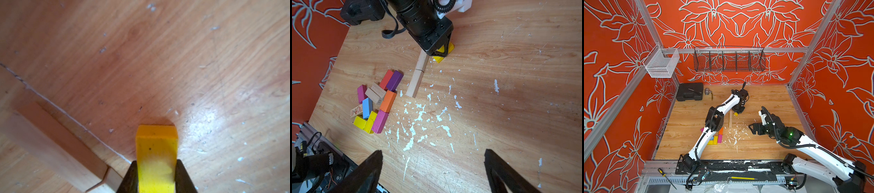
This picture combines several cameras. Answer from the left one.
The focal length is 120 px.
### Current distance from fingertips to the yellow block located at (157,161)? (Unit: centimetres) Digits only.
1.4

